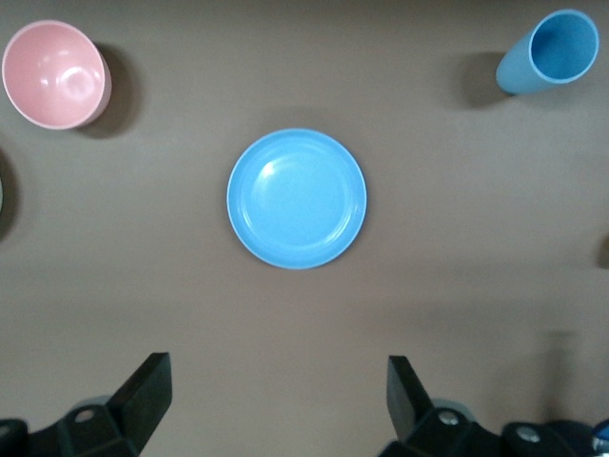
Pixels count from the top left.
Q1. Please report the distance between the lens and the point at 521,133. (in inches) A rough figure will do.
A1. 21 inches.

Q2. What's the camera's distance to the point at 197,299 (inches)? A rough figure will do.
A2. 22 inches.

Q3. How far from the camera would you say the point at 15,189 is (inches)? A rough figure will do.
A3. 22 inches.

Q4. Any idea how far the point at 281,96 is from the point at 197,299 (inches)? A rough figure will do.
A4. 13 inches.

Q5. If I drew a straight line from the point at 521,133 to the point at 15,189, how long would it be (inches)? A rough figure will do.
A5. 30 inches.

